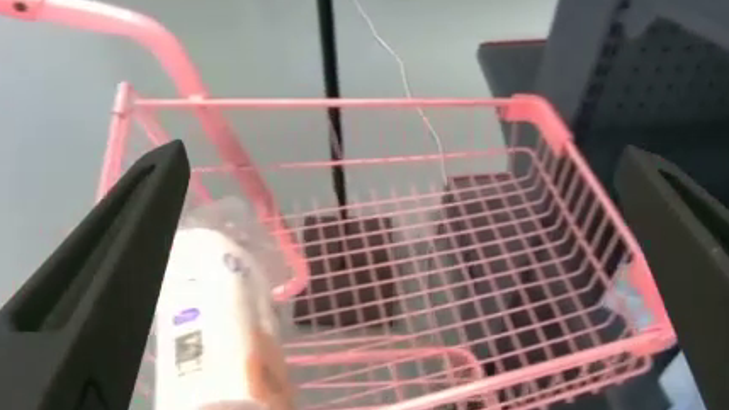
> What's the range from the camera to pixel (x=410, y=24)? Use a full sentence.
From the lens, pixel (x=410, y=24) is about 1.90 m away.
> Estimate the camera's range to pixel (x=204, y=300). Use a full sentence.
From where the picture was taken, pixel (x=204, y=300) is about 0.45 m away.
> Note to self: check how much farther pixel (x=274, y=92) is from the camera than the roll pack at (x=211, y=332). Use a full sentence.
Compared with the roll pack at (x=211, y=332), pixel (x=274, y=92) is farther from the lens by 1.24 m.
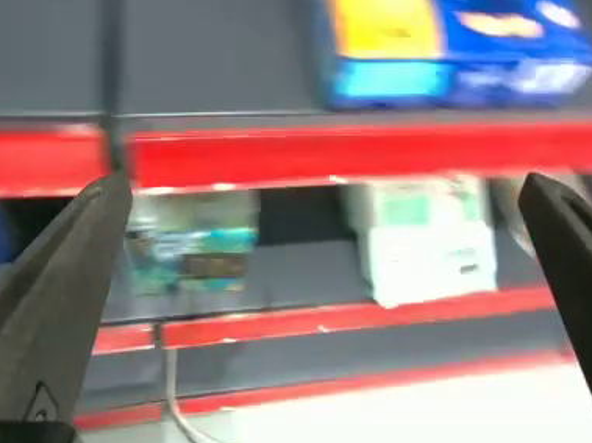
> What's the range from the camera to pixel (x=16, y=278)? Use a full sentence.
From the lens, pixel (x=16, y=278) is about 0.09 m away.
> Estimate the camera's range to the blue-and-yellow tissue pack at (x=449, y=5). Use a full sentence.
From where the picture was taken, the blue-and-yellow tissue pack at (x=449, y=5) is about 0.31 m away.
